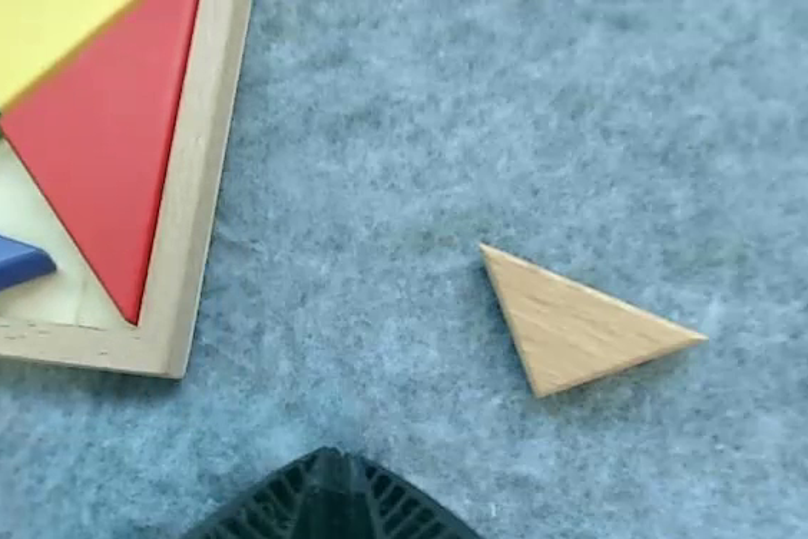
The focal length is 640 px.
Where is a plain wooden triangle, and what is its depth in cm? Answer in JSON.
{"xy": [580, 323], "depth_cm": 12.7}
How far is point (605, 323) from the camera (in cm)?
12.7
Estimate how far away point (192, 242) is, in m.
0.15
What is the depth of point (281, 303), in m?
0.15
